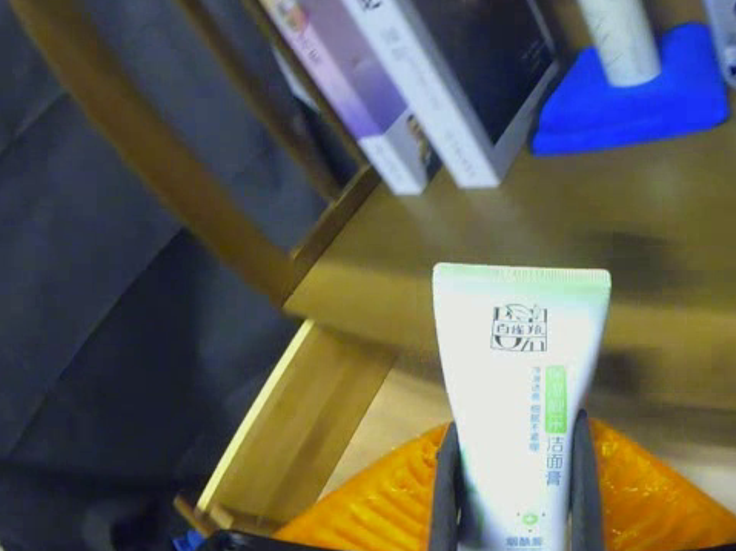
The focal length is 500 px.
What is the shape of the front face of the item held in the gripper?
A tapered, nearly rectangular shape
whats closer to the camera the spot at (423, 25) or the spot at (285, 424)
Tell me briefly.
Closer: the spot at (423, 25)
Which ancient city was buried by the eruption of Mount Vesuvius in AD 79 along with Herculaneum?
Pompeii
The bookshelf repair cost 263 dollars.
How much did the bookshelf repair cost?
The bookshelf repair cost 263 dollars.
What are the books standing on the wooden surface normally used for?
They are normally used for reading.
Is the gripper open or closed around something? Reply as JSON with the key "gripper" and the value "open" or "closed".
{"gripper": "closed"}
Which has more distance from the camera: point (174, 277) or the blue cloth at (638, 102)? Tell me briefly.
Looks like point (174, 277).
